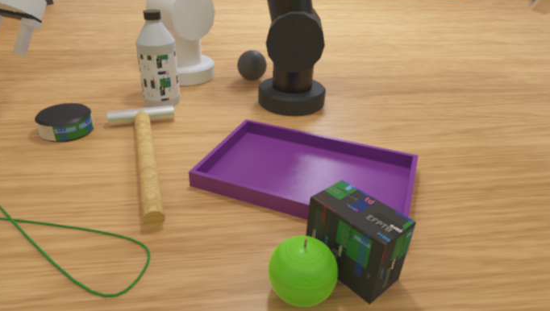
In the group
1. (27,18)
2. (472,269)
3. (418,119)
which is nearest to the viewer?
(472,269)

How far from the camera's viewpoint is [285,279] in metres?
0.332

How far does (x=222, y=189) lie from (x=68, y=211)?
18.9 centimetres

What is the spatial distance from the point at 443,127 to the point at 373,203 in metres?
0.399

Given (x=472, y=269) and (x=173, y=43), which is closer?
(x=472, y=269)

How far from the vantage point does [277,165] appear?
0.565 meters

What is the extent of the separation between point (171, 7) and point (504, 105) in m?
0.692

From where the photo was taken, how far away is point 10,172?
525 millimetres

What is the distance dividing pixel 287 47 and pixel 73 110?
37.2cm

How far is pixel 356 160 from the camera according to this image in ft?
1.922

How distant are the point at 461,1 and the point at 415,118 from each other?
5.008ft

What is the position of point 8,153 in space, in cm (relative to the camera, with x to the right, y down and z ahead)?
(-40.3, -0.3, 56.8)

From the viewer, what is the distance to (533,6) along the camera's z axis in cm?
67.7

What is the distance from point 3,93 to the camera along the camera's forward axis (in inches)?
29.92

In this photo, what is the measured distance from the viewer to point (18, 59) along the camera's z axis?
0.950m

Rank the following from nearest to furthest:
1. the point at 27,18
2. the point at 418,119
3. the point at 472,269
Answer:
the point at 472,269 → the point at 27,18 → the point at 418,119

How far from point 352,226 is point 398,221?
0.043 metres

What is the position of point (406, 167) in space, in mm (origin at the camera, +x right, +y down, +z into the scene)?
(194, 18, 575)

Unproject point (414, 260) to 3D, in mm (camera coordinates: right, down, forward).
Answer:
(150, 113, 418)

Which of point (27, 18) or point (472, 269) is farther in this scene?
point (27, 18)

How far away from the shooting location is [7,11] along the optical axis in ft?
2.022

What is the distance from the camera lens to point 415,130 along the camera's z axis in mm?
687
